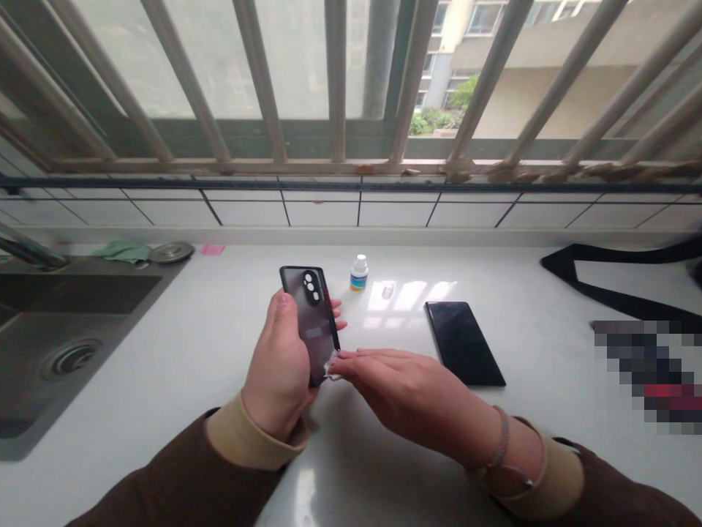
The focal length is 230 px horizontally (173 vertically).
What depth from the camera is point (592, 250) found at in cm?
53.0

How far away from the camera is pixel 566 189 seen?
1.464 ft

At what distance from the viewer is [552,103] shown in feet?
1.13

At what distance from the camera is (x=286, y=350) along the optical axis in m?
0.20

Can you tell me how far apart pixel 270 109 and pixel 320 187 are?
155 millimetres

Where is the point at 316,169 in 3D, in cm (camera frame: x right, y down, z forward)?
(-6.1, -21.8, 40.8)

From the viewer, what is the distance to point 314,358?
251 millimetres

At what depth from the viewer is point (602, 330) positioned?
375 mm

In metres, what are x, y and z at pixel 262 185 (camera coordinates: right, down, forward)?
(-0.160, -0.189, 0.421)

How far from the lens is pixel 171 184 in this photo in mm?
418

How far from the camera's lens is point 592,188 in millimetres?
445

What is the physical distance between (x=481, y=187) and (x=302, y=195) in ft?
1.08

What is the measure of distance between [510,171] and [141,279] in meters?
0.74

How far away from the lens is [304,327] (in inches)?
10.16

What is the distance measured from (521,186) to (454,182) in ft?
0.41

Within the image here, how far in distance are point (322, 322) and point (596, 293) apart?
0.51 metres

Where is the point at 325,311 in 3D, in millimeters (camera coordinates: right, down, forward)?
(-33, 83, 300)
